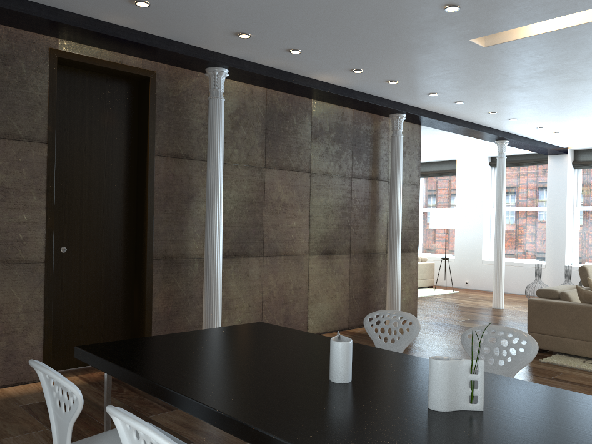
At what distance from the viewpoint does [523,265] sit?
1158 cm

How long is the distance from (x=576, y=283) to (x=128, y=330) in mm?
8926

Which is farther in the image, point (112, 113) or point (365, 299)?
point (365, 299)

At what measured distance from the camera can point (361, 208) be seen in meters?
7.41

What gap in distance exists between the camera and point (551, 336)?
601 cm

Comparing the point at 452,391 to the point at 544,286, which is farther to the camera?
the point at 544,286

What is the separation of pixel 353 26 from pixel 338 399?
3414mm

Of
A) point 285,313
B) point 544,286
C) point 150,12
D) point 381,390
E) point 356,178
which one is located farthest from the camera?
point 544,286

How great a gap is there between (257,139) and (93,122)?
177 cm

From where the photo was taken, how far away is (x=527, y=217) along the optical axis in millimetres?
11878

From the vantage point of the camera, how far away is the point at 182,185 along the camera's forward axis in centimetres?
557

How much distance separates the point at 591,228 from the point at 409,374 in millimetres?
10125

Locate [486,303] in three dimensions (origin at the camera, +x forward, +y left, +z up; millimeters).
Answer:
(10176, -3505, -1499)

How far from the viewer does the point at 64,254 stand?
5016 mm

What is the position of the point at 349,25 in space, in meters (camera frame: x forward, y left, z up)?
(4.52, -0.43, 1.60)

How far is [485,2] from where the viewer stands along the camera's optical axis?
4.00m

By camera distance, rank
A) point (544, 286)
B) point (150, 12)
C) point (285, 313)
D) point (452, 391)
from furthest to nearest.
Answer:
point (544, 286) → point (285, 313) → point (150, 12) → point (452, 391)

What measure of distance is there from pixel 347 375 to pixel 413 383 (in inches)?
10.5

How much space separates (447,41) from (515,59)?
0.89m

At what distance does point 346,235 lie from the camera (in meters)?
7.21

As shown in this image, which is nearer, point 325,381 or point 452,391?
point 452,391

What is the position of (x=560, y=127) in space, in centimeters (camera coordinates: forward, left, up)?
(870, -416, 149)

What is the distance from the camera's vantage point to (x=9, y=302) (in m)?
4.49
